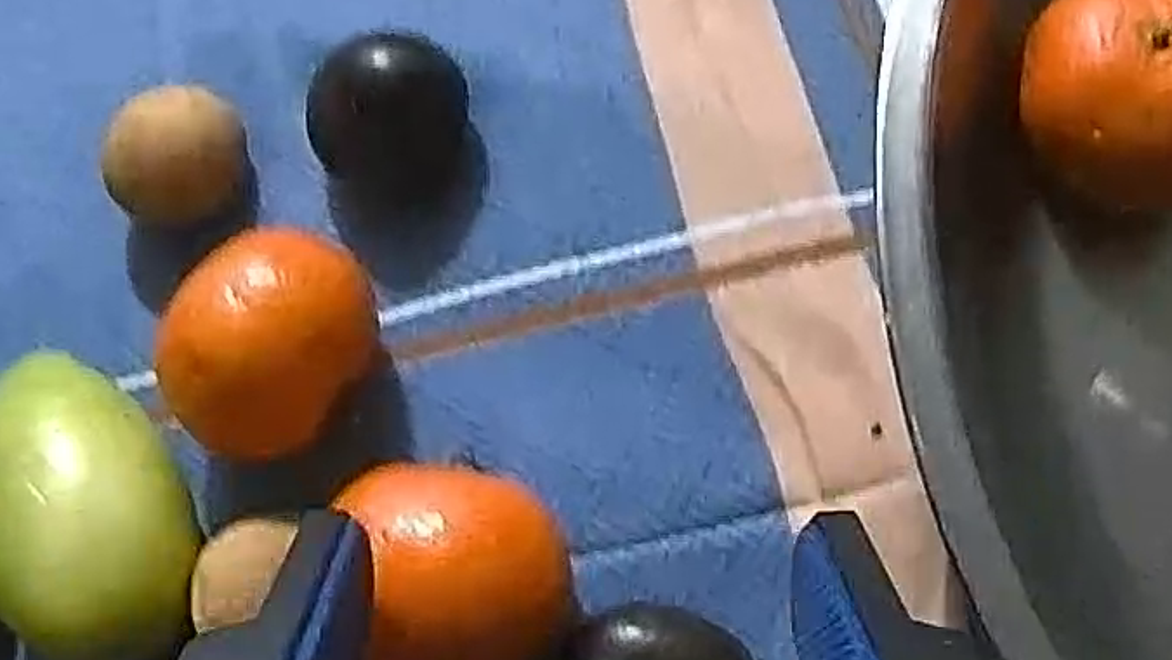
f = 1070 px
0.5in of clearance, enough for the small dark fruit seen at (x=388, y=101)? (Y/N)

N

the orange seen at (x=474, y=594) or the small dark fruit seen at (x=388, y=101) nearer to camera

The orange is closer.

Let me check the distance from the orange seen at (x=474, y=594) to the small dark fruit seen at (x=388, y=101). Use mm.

79mm

